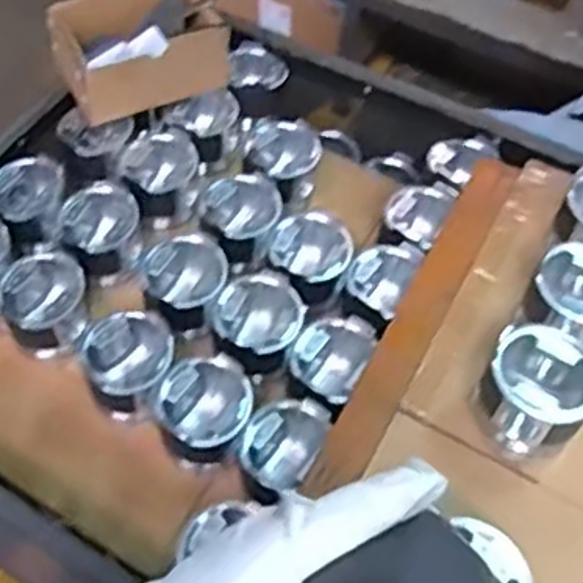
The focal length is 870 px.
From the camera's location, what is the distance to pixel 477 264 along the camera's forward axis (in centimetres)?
100.6

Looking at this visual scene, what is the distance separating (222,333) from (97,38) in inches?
17.92

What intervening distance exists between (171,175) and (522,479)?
533 millimetres

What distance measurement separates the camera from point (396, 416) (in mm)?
894

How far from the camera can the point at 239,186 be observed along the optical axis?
1.066m

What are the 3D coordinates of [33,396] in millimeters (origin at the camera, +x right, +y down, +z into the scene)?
(-297, 120, 998)

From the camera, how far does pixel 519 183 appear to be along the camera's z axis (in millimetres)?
1106

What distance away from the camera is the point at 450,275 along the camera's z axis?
99.7cm

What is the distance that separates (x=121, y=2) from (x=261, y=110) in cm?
24.2

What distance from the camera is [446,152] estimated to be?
3.801 ft

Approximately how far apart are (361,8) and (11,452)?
123.4 centimetres

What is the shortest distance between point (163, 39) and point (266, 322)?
37.2 centimetres

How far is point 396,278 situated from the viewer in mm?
1040

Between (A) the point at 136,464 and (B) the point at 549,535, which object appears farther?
(A) the point at 136,464

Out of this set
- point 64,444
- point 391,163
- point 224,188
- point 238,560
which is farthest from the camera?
point 391,163

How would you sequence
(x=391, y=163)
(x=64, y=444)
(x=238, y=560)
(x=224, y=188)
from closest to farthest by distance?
(x=238, y=560) < (x=64, y=444) < (x=224, y=188) < (x=391, y=163)

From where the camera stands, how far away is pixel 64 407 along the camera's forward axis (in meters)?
0.974

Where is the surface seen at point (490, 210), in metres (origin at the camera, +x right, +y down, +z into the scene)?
(0.239, -0.100, 1.067)

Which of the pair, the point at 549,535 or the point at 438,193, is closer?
the point at 549,535

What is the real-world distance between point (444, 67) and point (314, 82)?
94.4 centimetres

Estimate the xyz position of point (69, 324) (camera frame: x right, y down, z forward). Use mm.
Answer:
(-254, 37, 988)

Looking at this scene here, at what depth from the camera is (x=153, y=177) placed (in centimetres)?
110.5

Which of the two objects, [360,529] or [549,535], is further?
[549,535]
